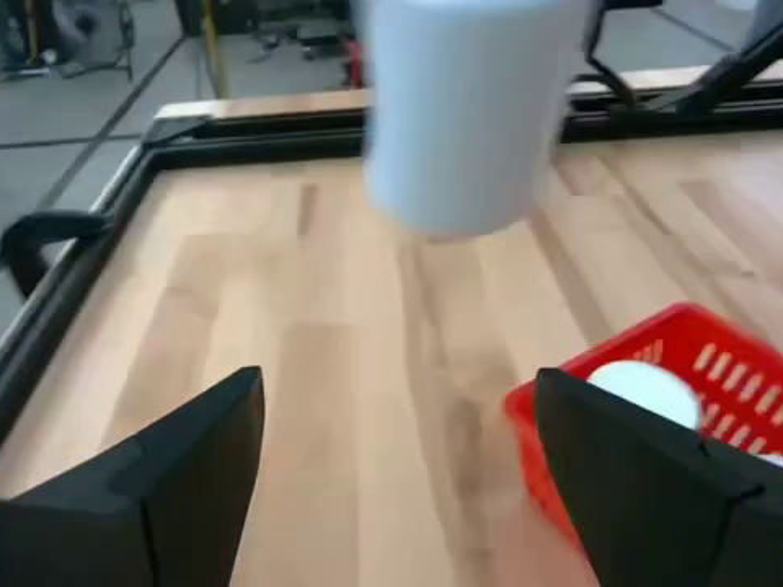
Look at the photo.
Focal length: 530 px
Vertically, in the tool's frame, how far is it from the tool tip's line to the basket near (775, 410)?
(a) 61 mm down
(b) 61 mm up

a

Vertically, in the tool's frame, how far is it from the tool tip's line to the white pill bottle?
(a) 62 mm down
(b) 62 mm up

b

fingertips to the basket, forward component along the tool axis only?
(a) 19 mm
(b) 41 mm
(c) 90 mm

c

